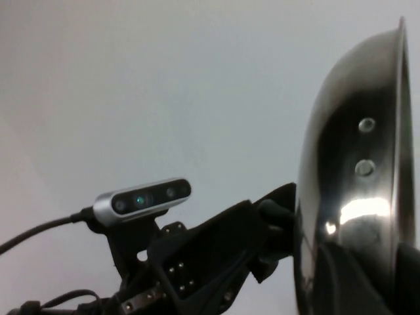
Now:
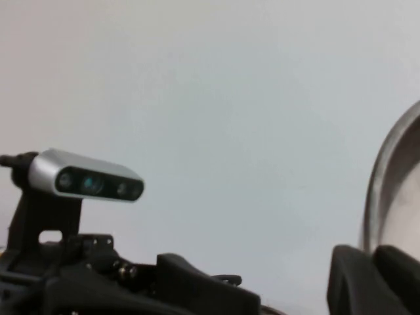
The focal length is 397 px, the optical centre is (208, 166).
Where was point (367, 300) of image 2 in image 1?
on the gripper
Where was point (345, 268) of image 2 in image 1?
on the gripper
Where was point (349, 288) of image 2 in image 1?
on the gripper
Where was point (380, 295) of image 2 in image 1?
on the gripper
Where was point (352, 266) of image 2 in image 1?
on the gripper
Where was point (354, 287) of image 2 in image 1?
on the gripper
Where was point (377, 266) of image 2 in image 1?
on the gripper
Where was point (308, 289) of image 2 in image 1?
out of view
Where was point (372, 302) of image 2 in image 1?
on the gripper
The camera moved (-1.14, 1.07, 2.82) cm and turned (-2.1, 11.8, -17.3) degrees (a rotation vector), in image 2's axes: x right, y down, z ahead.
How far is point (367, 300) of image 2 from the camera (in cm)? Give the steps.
In image 1: it moves with the camera, so can't triangulate
Estimated depth ≈ 8.5 cm
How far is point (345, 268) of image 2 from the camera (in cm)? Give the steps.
In image 1: it moves with the camera, so can't triangulate
Estimated depth ≈ 10.2 cm
